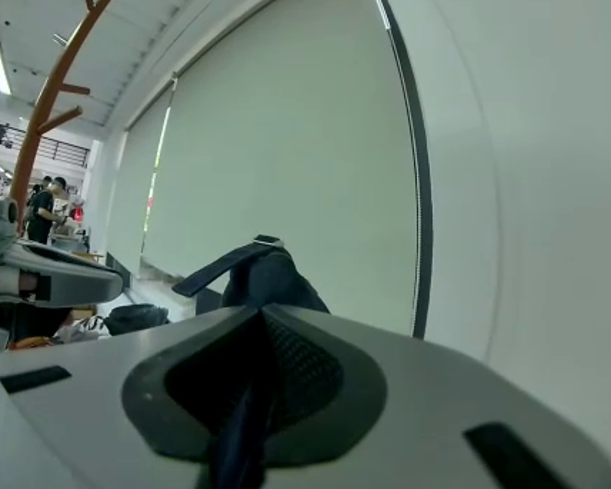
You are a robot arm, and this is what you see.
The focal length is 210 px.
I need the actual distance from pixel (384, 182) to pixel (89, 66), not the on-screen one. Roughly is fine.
3400 millimeters.
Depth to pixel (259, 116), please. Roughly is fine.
802 millimeters.
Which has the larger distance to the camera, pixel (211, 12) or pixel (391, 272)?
Pixel (211, 12).
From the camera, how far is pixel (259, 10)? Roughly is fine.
855 millimeters.
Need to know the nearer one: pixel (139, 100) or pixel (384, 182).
Pixel (384, 182).
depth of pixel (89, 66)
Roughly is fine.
1188 millimeters.
